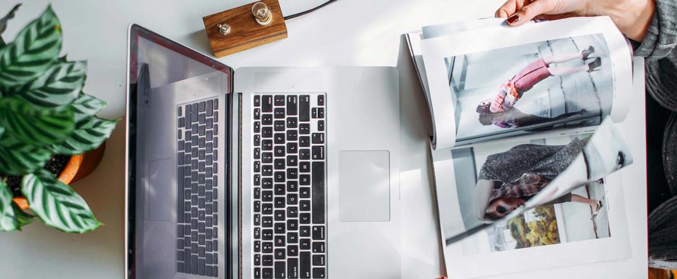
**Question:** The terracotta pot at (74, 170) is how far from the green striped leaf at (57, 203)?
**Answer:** 0.205 metres

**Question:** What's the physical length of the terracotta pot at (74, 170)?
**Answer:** 0.163 metres

